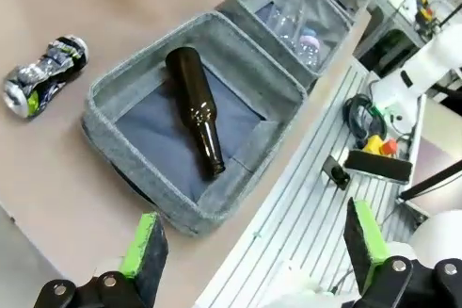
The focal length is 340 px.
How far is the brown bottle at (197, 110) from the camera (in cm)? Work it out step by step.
Physical size: about 19.6 cm
Edges: (179, 48), (217, 174)
Apparent size = sqrt((217 - 179)^2 + (174 - 48)^2) = 132 px
Distance from the camera = focal length * physical size / apparent size = 340 * 19.6 / 132 = 50.5 cm
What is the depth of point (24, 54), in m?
0.456
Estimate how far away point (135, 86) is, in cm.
49.2
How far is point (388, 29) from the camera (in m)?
1.783
